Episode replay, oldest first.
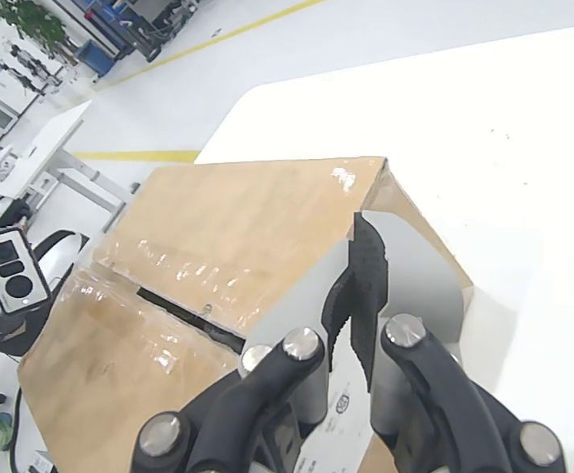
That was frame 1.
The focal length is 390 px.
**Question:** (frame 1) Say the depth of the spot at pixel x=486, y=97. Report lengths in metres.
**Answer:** approx. 0.39 m

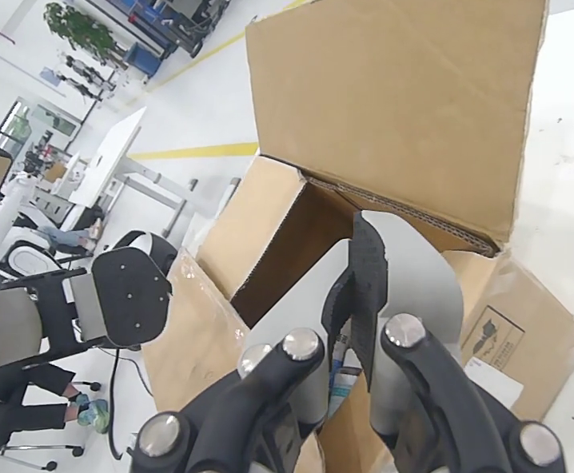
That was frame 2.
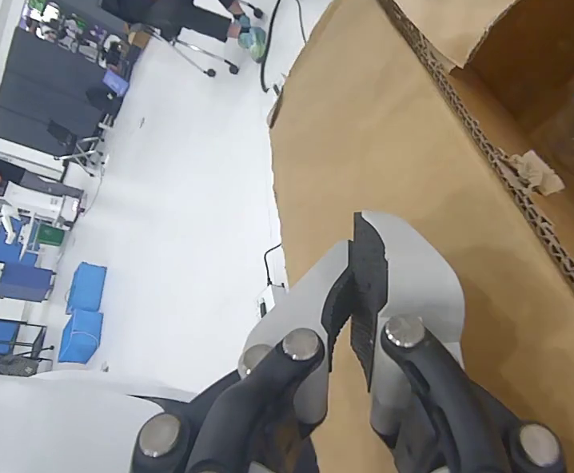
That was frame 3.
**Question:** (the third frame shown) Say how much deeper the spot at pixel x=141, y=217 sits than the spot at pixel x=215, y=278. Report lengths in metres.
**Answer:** approx. 1.11 m

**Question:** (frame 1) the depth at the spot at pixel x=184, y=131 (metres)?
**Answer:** approx. 2.95 m

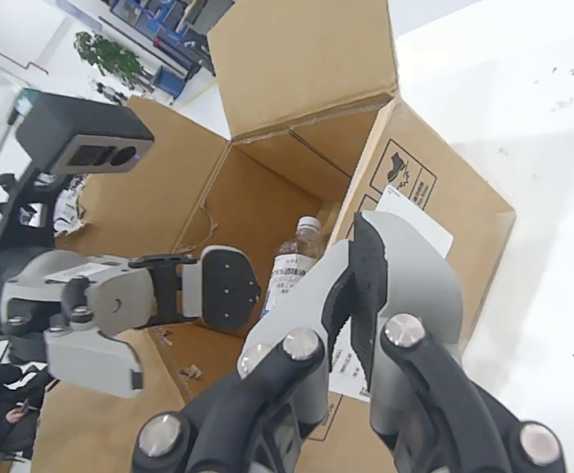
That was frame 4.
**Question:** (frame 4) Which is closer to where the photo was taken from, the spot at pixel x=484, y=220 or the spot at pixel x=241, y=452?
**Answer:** the spot at pixel x=241, y=452

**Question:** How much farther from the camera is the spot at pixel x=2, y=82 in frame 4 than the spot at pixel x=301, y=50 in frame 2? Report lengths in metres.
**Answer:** 5.87 m

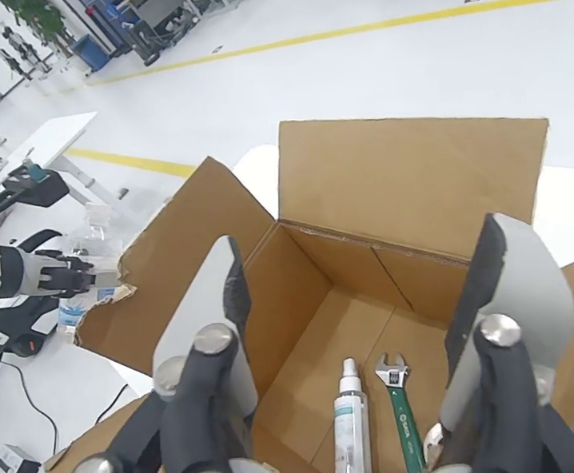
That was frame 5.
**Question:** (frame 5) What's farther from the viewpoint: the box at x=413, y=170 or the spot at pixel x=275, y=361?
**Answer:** the spot at pixel x=275, y=361

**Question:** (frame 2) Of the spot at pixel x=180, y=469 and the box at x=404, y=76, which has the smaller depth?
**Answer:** the spot at pixel x=180, y=469

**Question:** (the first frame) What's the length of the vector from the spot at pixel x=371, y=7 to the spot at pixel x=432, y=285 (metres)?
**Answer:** approx. 2.55 m

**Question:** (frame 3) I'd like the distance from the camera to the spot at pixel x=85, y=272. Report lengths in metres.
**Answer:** approx. 3.55 m

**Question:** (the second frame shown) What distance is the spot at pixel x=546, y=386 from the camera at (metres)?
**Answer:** approx. 0.22 m

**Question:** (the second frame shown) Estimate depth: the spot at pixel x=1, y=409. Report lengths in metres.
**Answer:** approx. 2.07 m

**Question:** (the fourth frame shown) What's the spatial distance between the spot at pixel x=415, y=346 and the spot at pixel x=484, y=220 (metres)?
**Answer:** approx. 0.23 m

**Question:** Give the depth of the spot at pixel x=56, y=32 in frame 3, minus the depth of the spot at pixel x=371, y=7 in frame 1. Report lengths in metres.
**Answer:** 2.44 m

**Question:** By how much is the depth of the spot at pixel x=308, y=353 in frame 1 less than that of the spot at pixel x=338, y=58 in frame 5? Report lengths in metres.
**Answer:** 2.53 m

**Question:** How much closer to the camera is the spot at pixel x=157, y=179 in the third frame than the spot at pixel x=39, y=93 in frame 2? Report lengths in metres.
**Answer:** 3.10 m

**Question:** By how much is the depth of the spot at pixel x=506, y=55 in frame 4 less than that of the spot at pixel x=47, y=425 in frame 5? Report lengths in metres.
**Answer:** 1.49 m

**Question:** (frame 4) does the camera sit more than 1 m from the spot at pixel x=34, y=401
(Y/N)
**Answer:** Y

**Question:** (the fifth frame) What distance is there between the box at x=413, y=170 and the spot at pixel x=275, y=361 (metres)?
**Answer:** approx. 0.34 m

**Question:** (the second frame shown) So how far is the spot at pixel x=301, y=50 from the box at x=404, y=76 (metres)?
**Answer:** approx. 0.12 m

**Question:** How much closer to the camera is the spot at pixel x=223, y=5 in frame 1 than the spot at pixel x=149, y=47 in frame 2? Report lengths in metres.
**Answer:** 1.27 m

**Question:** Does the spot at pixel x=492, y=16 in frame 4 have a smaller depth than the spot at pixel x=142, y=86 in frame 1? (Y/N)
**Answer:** Y

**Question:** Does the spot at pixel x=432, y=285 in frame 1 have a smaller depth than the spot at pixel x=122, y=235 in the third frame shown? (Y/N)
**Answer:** Y

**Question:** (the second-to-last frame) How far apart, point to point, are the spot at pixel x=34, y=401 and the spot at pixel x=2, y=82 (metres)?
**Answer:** approx. 5.77 m

